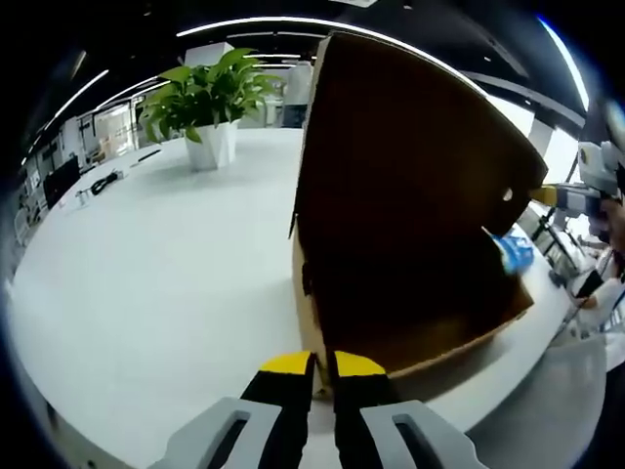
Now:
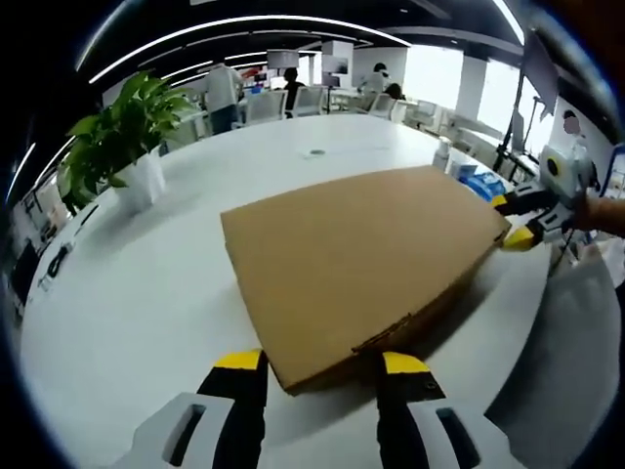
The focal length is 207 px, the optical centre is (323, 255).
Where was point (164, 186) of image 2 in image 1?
[233, 156]
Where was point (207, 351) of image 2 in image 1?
[238, 301]
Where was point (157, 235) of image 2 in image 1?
[218, 196]
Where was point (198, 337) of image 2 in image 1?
[234, 288]
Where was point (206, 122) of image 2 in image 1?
[278, 112]
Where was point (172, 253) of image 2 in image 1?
[229, 214]
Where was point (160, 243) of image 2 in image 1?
[219, 203]
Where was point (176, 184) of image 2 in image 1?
[245, 158]
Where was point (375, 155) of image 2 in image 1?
hidden
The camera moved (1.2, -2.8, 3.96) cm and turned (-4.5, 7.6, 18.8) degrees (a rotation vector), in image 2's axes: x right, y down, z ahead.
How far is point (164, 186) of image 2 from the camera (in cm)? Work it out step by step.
Same point in image 1: (233, 156)
Lens distortion: too large to triangulate
Estimated depth ≈ 41.1 cm
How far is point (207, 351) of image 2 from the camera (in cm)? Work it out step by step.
Same point in image 1: (238, 301)
Lens distortion: too large to triangulate
Estimated depth ≈ 17.2 cm
